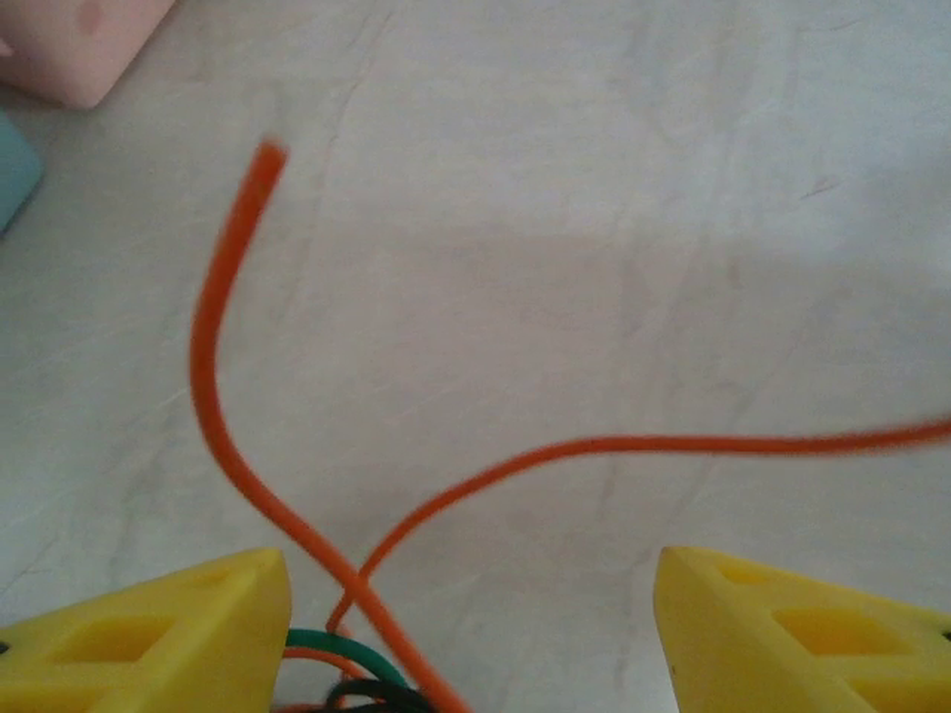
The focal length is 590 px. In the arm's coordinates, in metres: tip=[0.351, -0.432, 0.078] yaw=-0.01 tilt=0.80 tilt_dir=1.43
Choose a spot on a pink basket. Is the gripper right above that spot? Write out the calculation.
Pink basket: pixel (67, 51)
Where the gripper would land: (443, 574)
Gap right in the image ~ -0.096 m
Gap up in the image ~ 0.122 m
Image right, in the arm's axes = (cos(yaw), sin(yaw)) = (cos(-0.01), sin(-0.01)) = (1.000, -0.010)
Image up, in the arm's axes = (-sin(yaw), cos(yaw)) = (0.010, 1.000)
Move = gap right * image right + gap up * image up = -0.096 * (1.000, -0.010) + 0.122 * (0.010, 1.000) = (-0.095, 0.123) m
Goal = tip + move = (0.351, -0.432) + (-0.095, 0.123) = (0.256, -0.309) m
Length of the move = sqrt((-0.095)**2 + 0.123**2) = 0.155 m
Lined up (within 0.02 m)? 0.155 >= 0.02, so no
